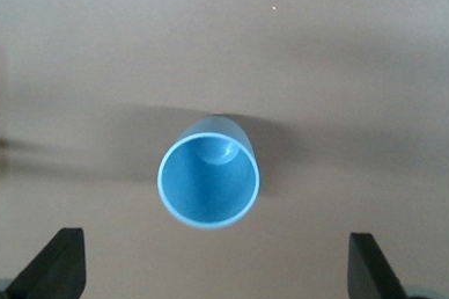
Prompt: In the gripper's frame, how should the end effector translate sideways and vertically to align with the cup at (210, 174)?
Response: Left: 1.0 in and down: 1.8 in.

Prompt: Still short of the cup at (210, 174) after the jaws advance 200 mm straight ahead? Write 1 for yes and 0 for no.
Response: 1

